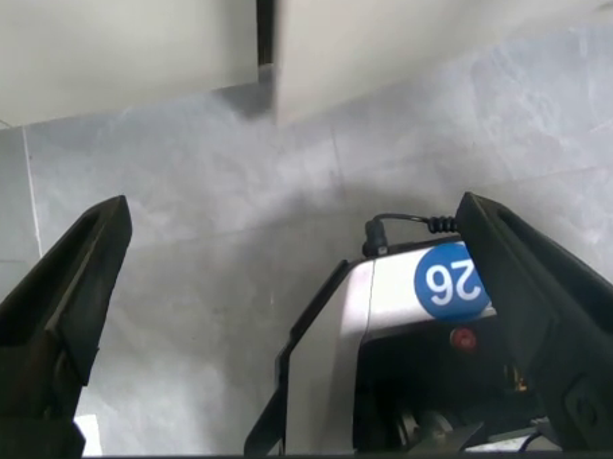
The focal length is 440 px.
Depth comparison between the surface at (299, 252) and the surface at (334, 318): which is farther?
The surface at (299, 252).
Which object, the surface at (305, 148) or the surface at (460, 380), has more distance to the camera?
The surface at (305, 148).
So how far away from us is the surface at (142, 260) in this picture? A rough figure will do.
~77 cm.
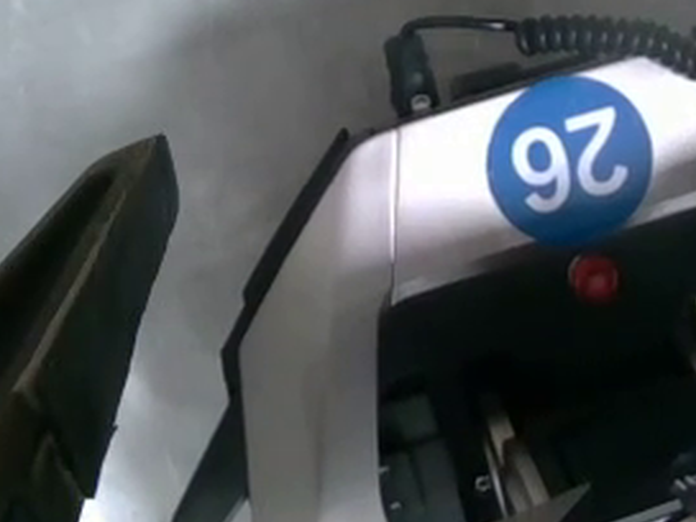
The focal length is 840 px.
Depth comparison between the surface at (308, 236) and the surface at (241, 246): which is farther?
The surface at (241, 246).
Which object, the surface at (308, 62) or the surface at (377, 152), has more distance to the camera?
The surface at (308, 62).
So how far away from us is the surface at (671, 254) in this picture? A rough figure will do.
~50 cm.
